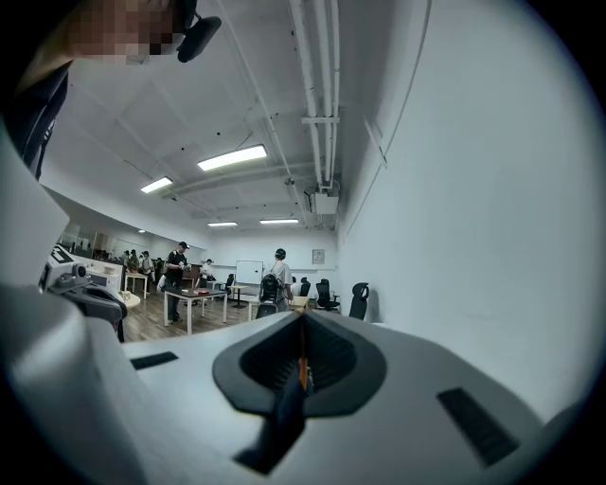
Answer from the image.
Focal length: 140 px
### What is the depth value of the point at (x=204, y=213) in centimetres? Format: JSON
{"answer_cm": 485}

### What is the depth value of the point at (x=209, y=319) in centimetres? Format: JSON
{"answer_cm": 284}

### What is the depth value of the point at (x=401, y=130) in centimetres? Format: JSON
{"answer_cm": 65}

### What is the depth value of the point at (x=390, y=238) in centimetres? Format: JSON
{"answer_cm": 100}

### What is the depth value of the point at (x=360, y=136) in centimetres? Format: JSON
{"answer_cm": 153}

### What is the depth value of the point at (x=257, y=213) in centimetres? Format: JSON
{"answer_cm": 462}

